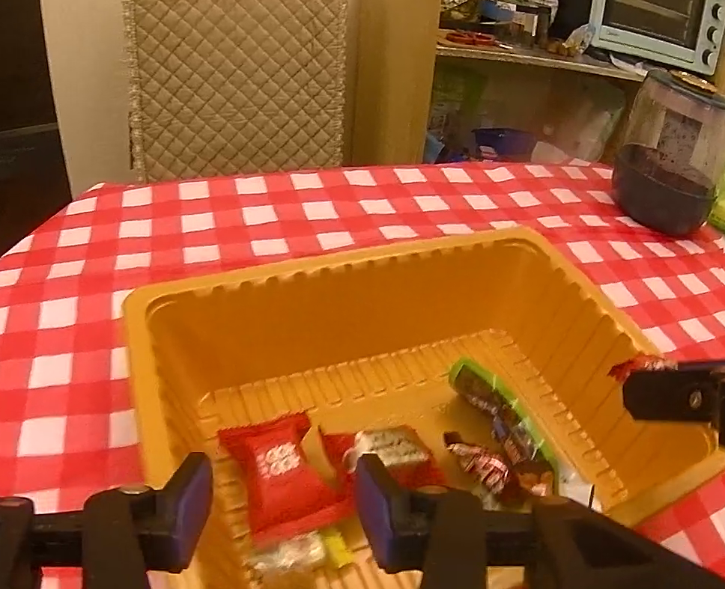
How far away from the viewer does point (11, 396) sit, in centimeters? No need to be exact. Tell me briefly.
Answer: The range from the camera to point (11, 396) is 29 centimeters.
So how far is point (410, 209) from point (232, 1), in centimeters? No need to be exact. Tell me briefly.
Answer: A straight line from point (410, 209) to point (232, 1) would be 69 centimeters long.
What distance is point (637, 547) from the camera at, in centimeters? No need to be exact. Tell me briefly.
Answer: Point (637, 547) appears at a camera distance of 8 centimeters.
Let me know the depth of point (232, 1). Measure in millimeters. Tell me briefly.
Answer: In camera coordinates, point (232, 1) has a depth of 937 millimeters.
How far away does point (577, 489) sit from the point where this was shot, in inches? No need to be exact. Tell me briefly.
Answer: The camera sees point (577, 489) at a depth of 10 inches.
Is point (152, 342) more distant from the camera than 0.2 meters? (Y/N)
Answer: Y
